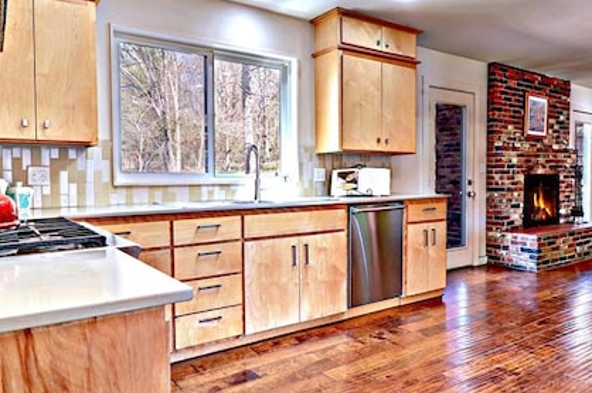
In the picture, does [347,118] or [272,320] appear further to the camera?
[347,118]

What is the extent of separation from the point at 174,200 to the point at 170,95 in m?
0.74

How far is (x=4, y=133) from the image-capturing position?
228 cm

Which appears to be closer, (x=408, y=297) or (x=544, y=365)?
(x=544, y=365)

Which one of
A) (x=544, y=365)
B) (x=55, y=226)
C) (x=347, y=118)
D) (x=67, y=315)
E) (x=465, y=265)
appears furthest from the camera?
(x=465, y=265)

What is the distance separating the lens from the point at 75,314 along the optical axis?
727 mm

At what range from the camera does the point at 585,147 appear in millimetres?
7173

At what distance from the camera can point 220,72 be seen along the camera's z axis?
3.43 metres

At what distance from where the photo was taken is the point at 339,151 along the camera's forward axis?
3.72m

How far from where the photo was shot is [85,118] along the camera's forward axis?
2498 mm

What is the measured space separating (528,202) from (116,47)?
5203 millimetres

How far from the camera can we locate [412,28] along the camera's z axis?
4.06 metres

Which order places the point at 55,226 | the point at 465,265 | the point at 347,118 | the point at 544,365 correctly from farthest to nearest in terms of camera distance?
the point at 465,265 → the point at 347,118 → the point at 544,365 → the point at 55,226

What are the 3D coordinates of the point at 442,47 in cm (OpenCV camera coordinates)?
(149, -152, 473)

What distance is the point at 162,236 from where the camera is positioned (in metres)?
2.47

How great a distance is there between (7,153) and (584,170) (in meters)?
7.64

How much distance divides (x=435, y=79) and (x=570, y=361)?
3.19 m

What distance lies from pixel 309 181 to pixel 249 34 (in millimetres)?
1258

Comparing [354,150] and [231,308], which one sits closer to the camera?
[231,308]

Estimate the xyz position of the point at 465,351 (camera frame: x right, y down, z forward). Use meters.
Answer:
(0.99, 0.91, 2.72)

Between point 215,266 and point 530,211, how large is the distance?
476cm

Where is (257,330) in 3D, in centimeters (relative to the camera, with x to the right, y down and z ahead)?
(-25, 84, 284)

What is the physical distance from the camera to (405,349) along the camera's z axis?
8.97ft
